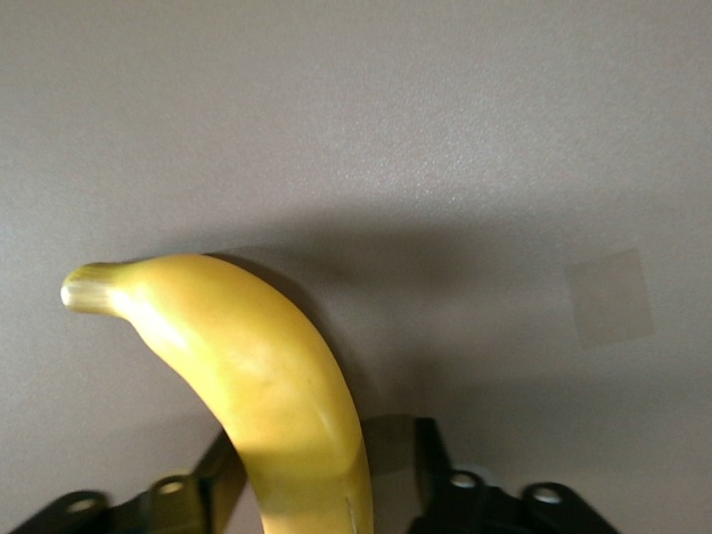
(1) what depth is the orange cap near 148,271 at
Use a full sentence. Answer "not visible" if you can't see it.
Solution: not visible
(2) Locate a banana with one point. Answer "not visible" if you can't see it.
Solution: 259,372
